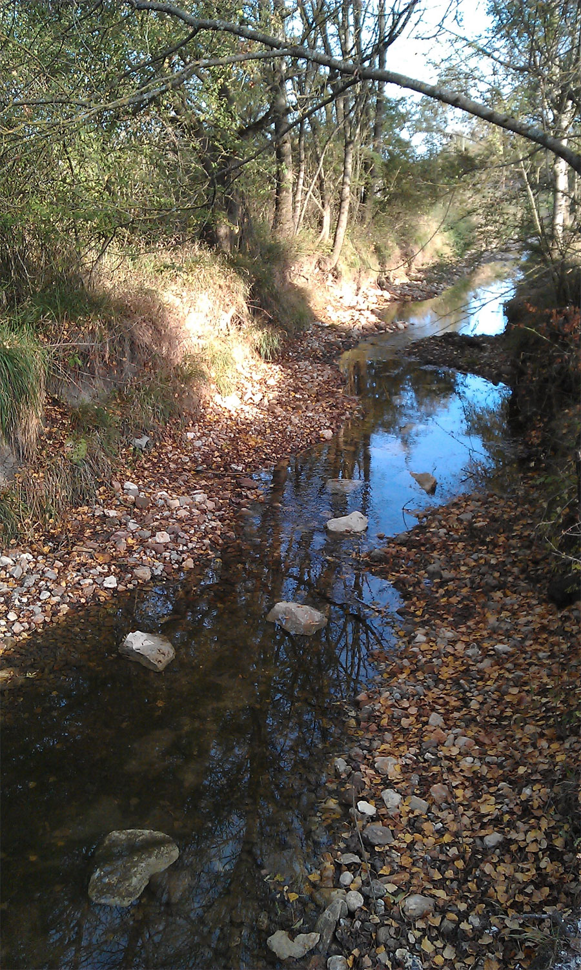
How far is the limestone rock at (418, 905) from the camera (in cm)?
309.2
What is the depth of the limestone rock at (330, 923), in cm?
310.0
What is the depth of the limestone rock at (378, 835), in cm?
354.9
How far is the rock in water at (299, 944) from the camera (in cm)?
303.1
